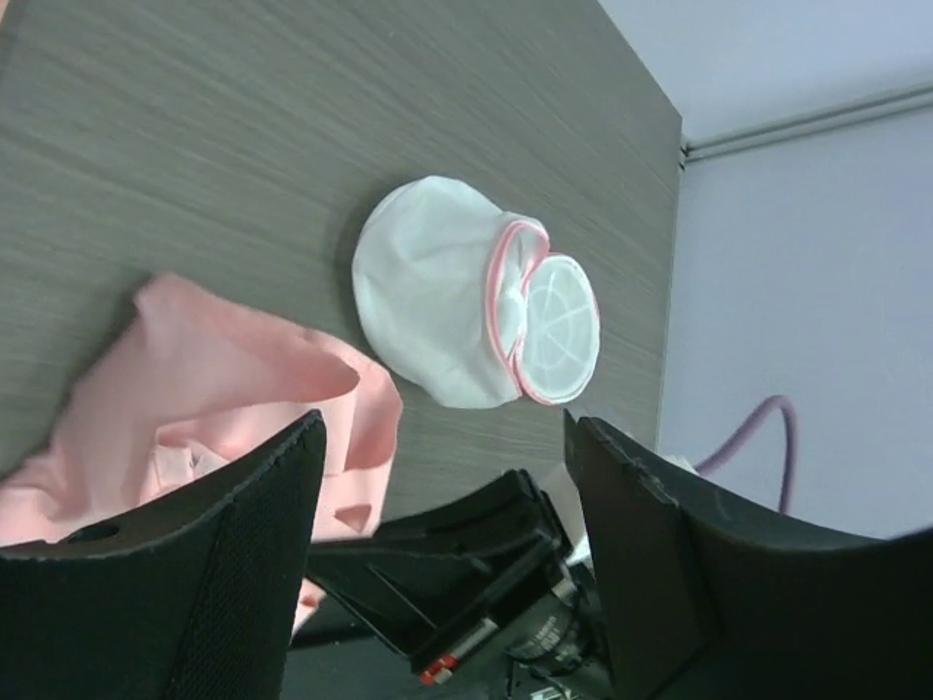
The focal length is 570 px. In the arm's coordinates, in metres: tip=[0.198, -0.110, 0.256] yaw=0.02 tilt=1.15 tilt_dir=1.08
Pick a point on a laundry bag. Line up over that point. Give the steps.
Laundry bag: at (484, 317)
Spot straight below the gripper: (180, 403)
Offset right in the image ≈ 0.181 m
Offset up in the image ≈ 0.052 m
Image right, in the arm's axes = (cos(yaw), sin(yaw)) = (cos(0.02), sin(0.02)) = (1.000, 0.020)
Image up, in the arm's axes = (-sin(yaw), cos(yaw)) = (-0.020, 1.000)
Move = offset right · image right + offset up · image up = 0.181 · (1.000, 0.020) + 0.052 · (-0.020, 1.000) = (0.180, 0.056) m
Goal = tip + move = (0.198, -0.110) + (0.180, 0.056) = (0.378, -0.054) m
Distance to move = √(0.180² + 0.056²) = 0.189 m
Lined up to begin with (within 0.02 m)? 0.189 ≥ 0.02, so no
